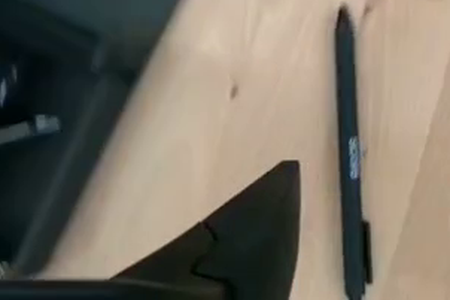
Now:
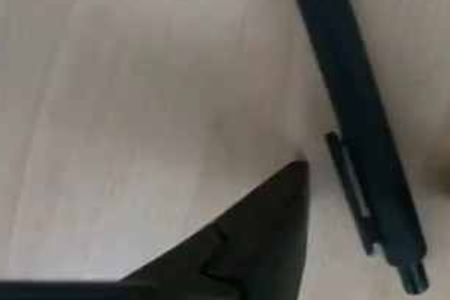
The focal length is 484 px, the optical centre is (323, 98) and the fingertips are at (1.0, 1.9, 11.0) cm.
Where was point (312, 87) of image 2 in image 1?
[340, 212]
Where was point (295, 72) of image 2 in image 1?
[335, 207]
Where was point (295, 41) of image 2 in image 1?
[335, 186]
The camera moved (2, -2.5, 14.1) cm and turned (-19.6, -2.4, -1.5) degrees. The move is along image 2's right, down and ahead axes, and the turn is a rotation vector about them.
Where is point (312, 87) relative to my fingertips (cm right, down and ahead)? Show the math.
Same point in image 1: (340, 212)
Lens distortion: small
Without the rotation = (340, 212) rotated by (19.6, 2.4, 1.5) degrees = (359, 45)
Disparity in x = 359 - 312 = 47 px
Pixels from centre = 359 - 323 = 36 px
Depth = (focal length * move right - pixels from centre * move ahead) / disparity = (484 * 2 - 36 * 14.1) / 47 = (968 - 507.6) / 47 = 460.4 / 47 = 9.8 cm
Right of the camera = (x - centre x) * depth / focal length = (312 - 323) * 9.8 / 484 = -0.2 cm
Down from the camera = (y - centre y) * depth / focal length = (87 - 98) * 9.8 / 484 = -0.2 cm
From the fingertips = (right, down, depth) - fingertips = (-0.2, -0.2, 9.8) - (1.0, 1.9, 11.0) = (-1.2, -2.1, -1.2) cm
Between the fingers? no
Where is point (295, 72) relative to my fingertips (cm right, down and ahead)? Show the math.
Same point in image 1: (335, 207)
Lens distortion: small
Without the rotation = (335, 207) rotated by (19.6, 2.4, 1.5) degrees = (354, 40)
Disparity in x = 354 - 295 = 59 px
Pixels from centre = 354 - 323 = 31 px
Depth = (focal length * move right - pixels from centre * move ahead) / disparity = (484 * 2 - 31 * 14.1) / 59 = (968 - 437.1) / 59 = 530.9 / 59 = 9.0 cm
Right of the camera = (x - centre x) * depth / focal length = (295 - 323) * 9.0 / 484 = -0.5 cm
Down from the camera = (y - centre y) * depth / focal length = (72 - 98) * 9.0 / 484 = -0.5 cm
From the fingertips = (right, down, depth) - fingertips = (-0.5, -0.5, 9.0) - (1.0, 1.9, 11.0) = (-1.5, -2.4, -2.0) cm
Between the fingers? no
